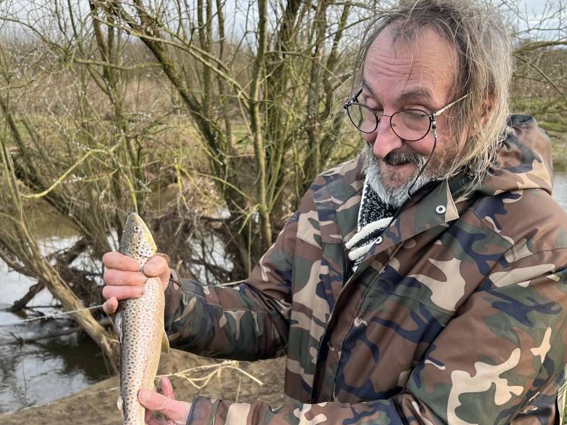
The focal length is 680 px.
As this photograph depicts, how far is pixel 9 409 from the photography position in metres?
8.08

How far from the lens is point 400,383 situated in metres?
1.90

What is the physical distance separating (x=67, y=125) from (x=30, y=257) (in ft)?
5.37

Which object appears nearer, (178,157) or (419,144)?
(419,144)

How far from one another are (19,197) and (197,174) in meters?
2.27

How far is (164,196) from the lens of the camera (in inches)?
434

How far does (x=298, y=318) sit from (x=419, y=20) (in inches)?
38.8

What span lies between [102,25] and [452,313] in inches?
269

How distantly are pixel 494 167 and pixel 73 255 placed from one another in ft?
27.8

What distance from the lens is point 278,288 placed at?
2.37 meters

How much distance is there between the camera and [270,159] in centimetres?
882

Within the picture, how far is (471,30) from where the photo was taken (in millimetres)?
1919

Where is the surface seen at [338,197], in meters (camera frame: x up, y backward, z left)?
(0.05, -2.27, -0.18)

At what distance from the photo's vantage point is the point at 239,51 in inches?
318

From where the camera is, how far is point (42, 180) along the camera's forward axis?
325 inches

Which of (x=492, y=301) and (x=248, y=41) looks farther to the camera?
(x=248, y=41)

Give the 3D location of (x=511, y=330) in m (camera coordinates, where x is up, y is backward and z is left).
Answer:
(-0.29, -1.69, -0.55)

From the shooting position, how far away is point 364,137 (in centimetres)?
216

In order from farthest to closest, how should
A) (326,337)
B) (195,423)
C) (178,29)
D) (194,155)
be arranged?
(194,155), (178,29), (326,337), (195,423)

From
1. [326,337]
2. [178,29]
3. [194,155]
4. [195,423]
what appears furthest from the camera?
[194,155]

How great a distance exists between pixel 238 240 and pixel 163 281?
7354mm

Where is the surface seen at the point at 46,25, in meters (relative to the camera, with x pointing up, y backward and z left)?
(2.01, -7.20, 2.55)

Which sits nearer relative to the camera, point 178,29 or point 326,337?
point 326,337
